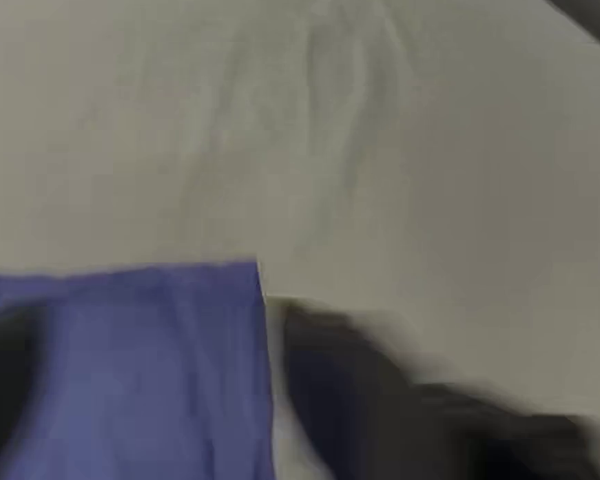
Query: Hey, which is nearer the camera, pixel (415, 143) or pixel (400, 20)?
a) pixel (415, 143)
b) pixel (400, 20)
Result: a) pixel (415, 143)
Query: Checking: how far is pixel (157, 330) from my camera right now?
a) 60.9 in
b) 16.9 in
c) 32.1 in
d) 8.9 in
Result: d) 8.9 in
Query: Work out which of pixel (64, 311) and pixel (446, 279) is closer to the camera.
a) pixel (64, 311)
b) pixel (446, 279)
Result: a) pixel (64, 311)
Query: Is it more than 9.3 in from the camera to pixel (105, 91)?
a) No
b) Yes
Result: b) Yes
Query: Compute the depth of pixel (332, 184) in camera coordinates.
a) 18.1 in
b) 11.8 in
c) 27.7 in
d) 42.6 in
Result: b) 11.8 in
